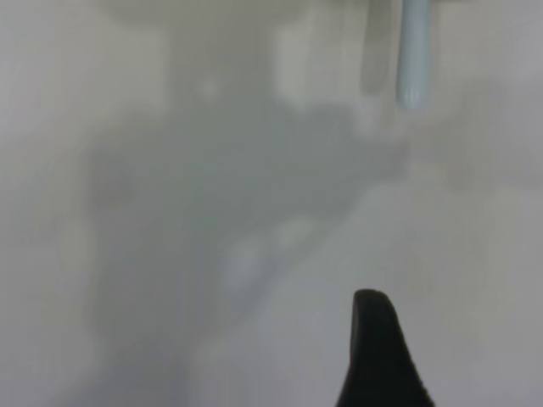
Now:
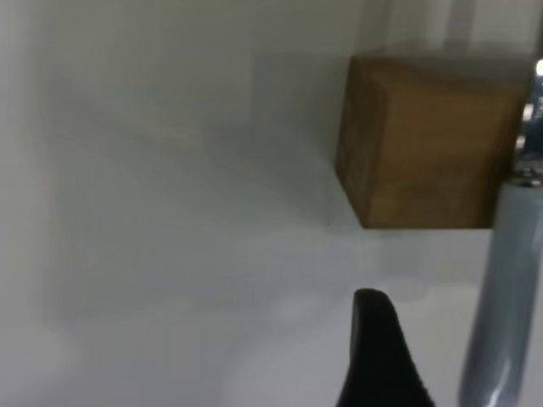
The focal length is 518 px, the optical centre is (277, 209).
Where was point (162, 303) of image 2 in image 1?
[225, 105]
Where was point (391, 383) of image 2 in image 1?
on the gripper
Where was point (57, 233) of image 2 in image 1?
[169, 51]
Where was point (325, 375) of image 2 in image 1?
[326, 170]
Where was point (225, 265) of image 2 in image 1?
[263, 79]
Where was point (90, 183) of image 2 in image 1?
[189, 18]
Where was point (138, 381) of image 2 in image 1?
[207, 167]
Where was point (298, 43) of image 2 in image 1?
out of view
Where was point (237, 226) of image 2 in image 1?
[270, 51]
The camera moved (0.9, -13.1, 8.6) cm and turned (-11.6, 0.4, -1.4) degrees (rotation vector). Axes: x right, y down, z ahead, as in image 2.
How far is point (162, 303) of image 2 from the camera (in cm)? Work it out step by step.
Match in image 1: (225, 105)
Lens distortion: small
Without the rotation = (225, 105) rotated by (11.6, -0.4, 1.4) degrees = (222, -12)
Disparity in y = -12 − 303 = -315 px
Pixels from centre = -12 − 209 = -221 px
Depth = (focal length × move down − pixels from centre × move ahead) ÷ disparity = (518 × (-13.1) − (-221) × 8.6) ÷ (-315) = (-6785.8 − (-1900.6)) ÷ (-315) = -4885.2 ÷ (-315) = 15.5 cm
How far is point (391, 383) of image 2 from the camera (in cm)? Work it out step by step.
Match in image 1: it moves with the camera, so can't triangulate
Estimated depth ≈ 8.5 cm
